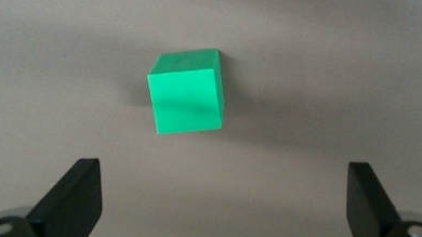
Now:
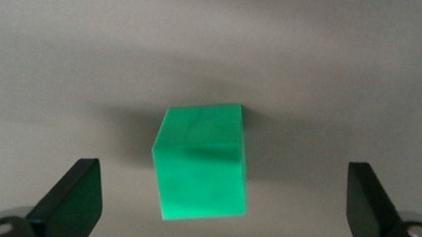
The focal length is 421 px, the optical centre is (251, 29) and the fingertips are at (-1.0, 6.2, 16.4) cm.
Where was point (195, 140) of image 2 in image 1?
[181, 69]
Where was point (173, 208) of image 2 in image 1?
[165, 124]
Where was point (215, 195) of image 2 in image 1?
[197, 112]
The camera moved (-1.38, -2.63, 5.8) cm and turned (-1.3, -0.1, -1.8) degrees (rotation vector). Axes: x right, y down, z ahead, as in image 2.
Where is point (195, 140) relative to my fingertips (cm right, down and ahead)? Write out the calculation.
In image 1: (181, 69)
Lens distortion: small
With the camera's turn undone = (181, 69) rotated by (1.3, 0.1, 1.8) degrees = (181, 57)
Parallax in y = 57 - 140 = -83 px
Pixels from centre = 57 - 29 = 28 px
Depth = (focal length · move down - pixels from centre · move ahead) / parallax = (421 · (-2.63) - 28 · 5.8) / (-83) = (-1107.23 - 162.4) / (-83) = -1269.63 / (-83) = 15.3 cm
Right of the camera = (x - centre x) · depth / focal length = (195 - 251) · 15.3 / 421 = -2.0 cm
Down from the camera = (y - centre y) · depth / focal length = (140 - 29) · 15.3 / 421 = 4.0 cm
From the fingertips = (right, down, depth) - fingertips = (-2.0, 4.0, 15.3) - (-1.0, 6.2, 16.4) = (-1.0, -2.2, -1.1) cm
Between the fingers? no
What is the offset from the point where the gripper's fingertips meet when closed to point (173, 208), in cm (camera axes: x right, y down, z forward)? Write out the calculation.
In image 1: (165, 124)
Lens distortion: small
With the camera's turn undone = (165, 124) rotated by (1.3, 0.1, 1.8) degrees = (163, 111)
Parallax in y = 111 - 208 = -97 px
Pixels from centre = 111 - 29 = 82 px
Depth = (focal length · move down - pixels from centre · move ahead) / parallax = (421 · (-2.63) - 82 · 5.8) / (-97) = (-1107.23 - 475.6) / (-97) = -1582.83 / (-97) = 16.3 cm
Right of the camera = (x - centre x) · depth / focal length = (173 - 251) · 16.3 / 421 = -3.0 cm
Down from the camera = (y - centre y) · depth / focal length = (208 - 29) · 16.3 / 421 = 6.9 cm
From the fingertips = (right, down, depth) - fingertips = (-3.0, 6.9, 16.3) - (-1.0, 6.2, 16.4) = (-2.0, 0.7, -0.1) cm
Between the fingers? maybe
